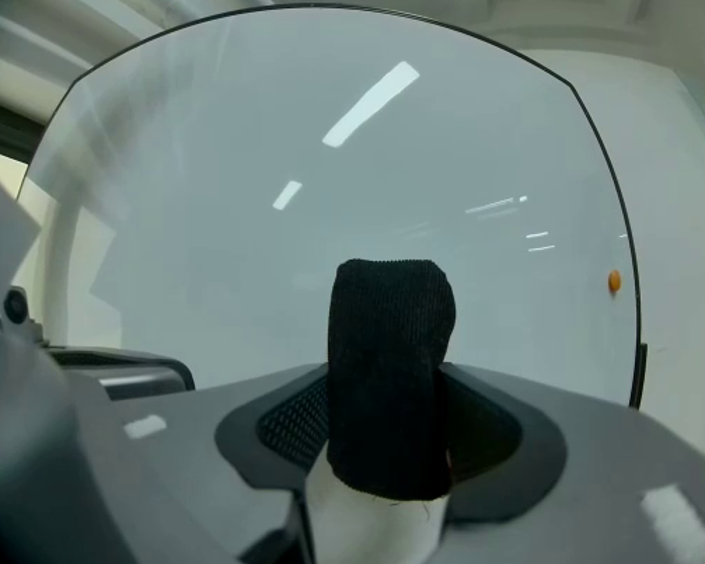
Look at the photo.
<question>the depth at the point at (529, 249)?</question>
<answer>Depth: 48.3 centimetres.</answer>
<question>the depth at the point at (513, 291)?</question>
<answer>Depth: 49.6 centimetres.</answer>
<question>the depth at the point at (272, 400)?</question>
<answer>Depth: 6.9 centimetres.</answer>
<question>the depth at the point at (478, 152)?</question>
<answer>Depth: 47.6 centimetres.</answer>
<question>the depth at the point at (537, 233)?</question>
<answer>Depth: 47.9 centimetres.</answer>
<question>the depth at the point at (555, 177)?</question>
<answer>Depth: 46.5 centimetres.</answer>
